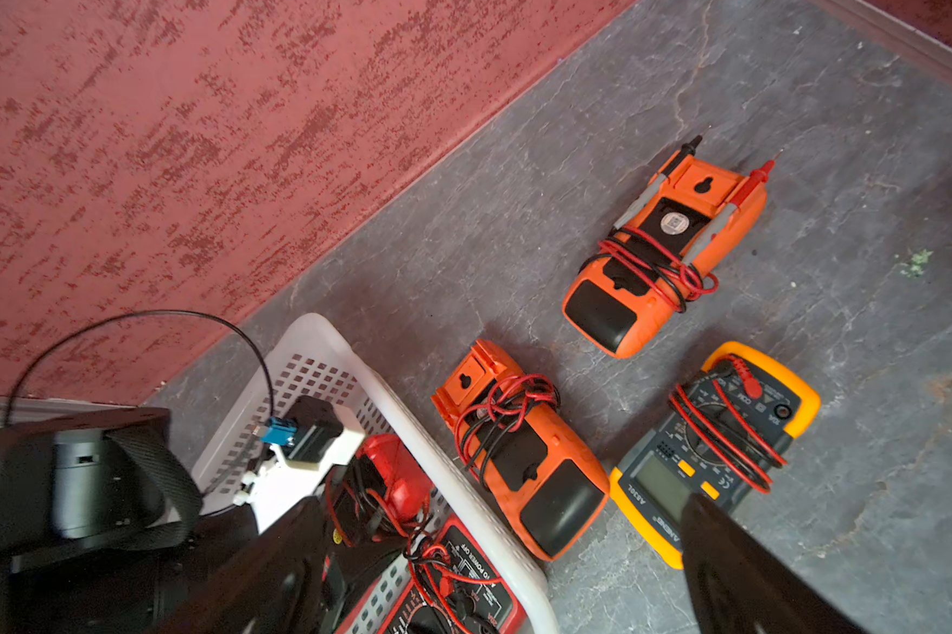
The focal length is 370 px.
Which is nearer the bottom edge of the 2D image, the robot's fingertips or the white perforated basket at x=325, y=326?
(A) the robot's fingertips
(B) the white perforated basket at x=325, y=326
(A) the robot's fingertips
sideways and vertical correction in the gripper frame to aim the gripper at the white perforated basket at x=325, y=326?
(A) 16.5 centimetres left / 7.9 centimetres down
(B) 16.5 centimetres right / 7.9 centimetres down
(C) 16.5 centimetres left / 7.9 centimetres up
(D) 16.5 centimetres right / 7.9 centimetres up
(A) 16.5 centimetres left / 7.9 centimetres down
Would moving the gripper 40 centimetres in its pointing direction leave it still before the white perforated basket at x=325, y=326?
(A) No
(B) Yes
(A) No
